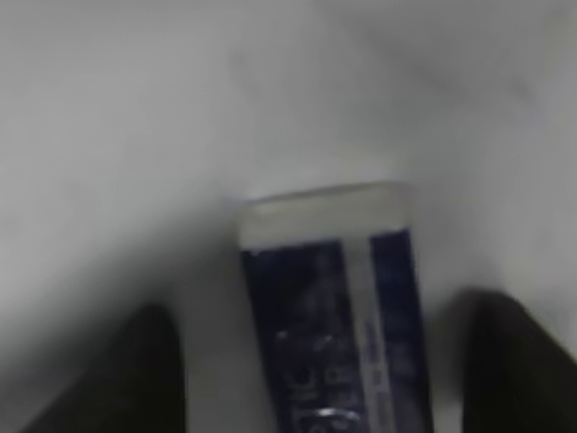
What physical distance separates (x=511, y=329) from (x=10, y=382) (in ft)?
0.207

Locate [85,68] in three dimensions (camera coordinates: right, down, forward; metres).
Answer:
(-0.022, -0.016, 0.097)

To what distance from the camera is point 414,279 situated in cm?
10.2

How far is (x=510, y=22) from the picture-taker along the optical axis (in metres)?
0.095

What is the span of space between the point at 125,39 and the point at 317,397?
47 millimetres

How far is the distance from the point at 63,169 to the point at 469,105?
0.152 ft

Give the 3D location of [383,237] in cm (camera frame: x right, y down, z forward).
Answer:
(1.1, 0.2, 9.9)

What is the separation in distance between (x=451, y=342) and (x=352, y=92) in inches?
1.24

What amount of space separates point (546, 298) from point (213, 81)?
49 mm

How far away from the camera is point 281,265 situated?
101mm

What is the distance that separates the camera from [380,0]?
0.094 m

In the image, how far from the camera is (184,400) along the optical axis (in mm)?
94

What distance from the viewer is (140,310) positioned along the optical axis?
0.112 meters

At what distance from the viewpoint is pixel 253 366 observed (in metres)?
0.117

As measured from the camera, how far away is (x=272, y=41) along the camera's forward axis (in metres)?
0.096

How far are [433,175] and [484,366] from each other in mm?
23

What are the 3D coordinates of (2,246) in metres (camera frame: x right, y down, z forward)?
(-0.033, 0.003, 0.108)

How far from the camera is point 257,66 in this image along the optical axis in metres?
0.097
